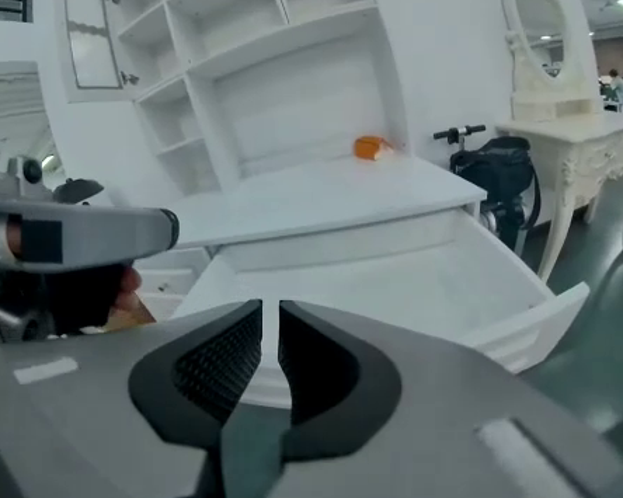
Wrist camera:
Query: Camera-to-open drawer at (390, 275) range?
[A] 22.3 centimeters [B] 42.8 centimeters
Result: B
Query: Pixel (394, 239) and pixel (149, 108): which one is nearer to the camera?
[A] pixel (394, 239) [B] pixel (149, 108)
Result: A
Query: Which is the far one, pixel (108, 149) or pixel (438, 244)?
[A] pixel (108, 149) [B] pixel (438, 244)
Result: A
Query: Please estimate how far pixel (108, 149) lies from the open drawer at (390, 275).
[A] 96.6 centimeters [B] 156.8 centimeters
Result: B
